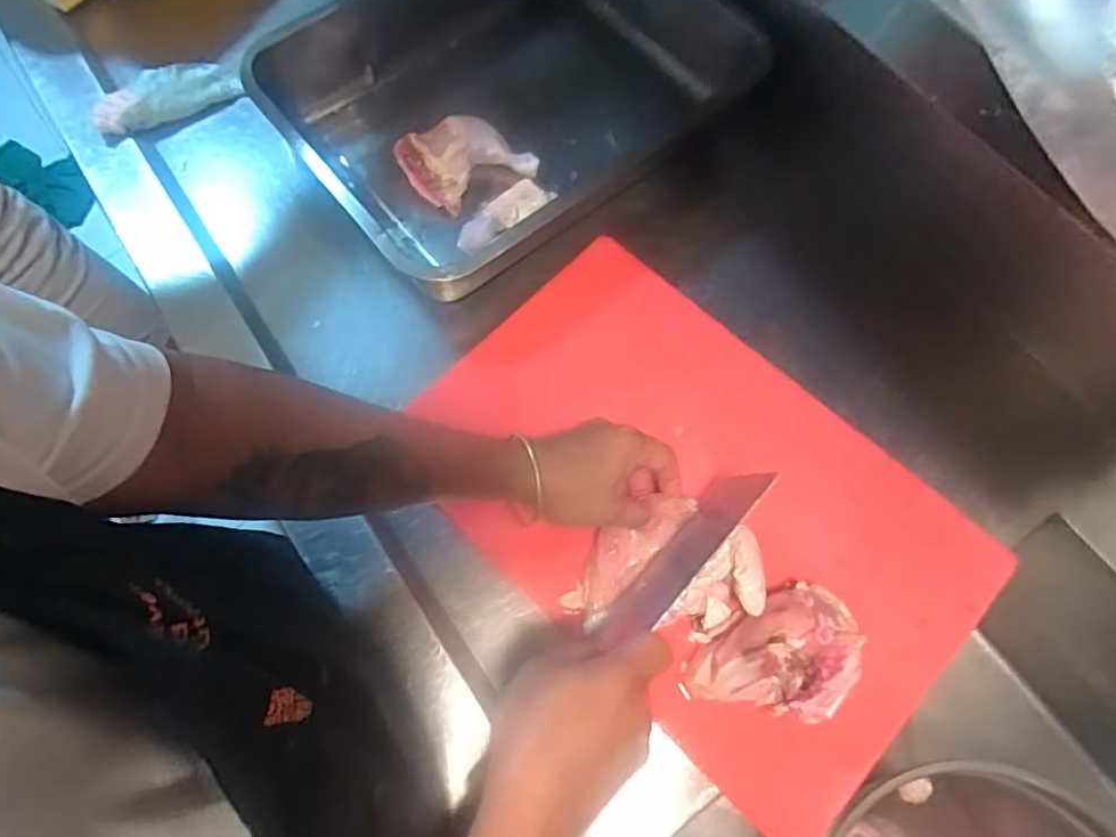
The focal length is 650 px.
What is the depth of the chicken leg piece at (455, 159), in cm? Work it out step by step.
Opposite edges: (392, 150), (539, 163)
True size: about 15.7 cm
Apparent size = sqrt((539 - 392)^2 + (163 - 150)^2) = 148 px
Depth = focal length * true size / apparent size = 650 * 15.7 / 148 = 69.0 cm
